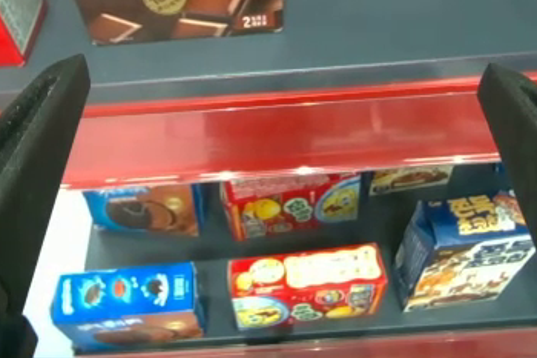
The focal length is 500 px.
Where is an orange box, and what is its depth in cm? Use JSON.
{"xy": [299, 286], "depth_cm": 44.8}
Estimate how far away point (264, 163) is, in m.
0.222
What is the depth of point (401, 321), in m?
0.490
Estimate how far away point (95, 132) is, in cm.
21.6
